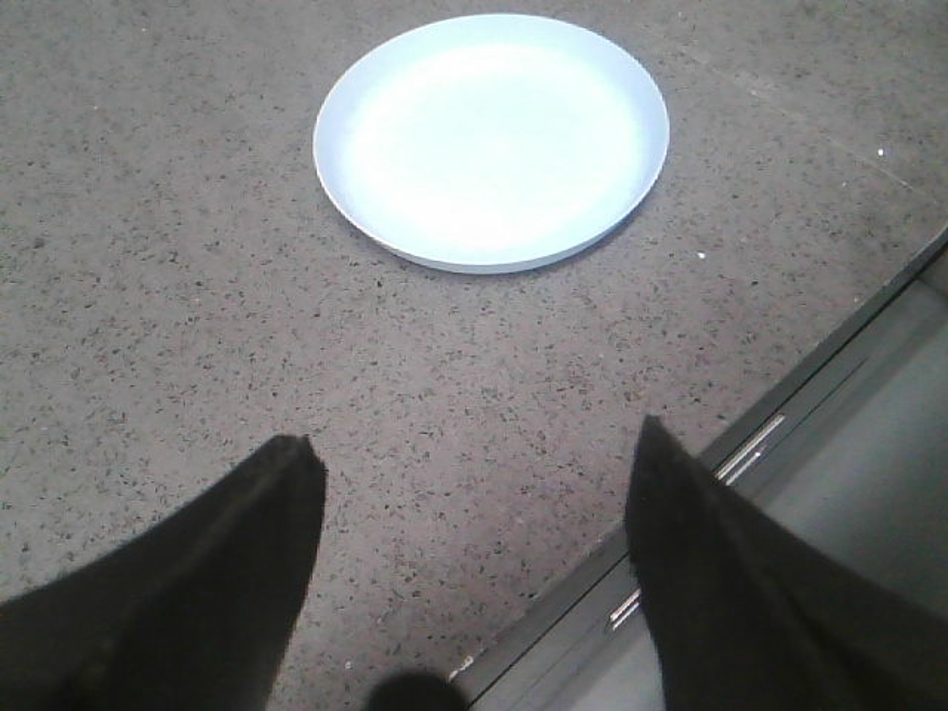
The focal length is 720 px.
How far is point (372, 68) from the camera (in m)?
0.414
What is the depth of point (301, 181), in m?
0.393
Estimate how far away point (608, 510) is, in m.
0.285
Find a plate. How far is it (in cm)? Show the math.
Location: (485, 144)
Edges: (313, 143), (667, 143)
Apparent size = 667 - 313 = 354 px
Actual size ≈ 18.2 cm
Distance from the camera = focal length · actual size / apparent size = 720 · 18.2 / 354 = 37.0 cm
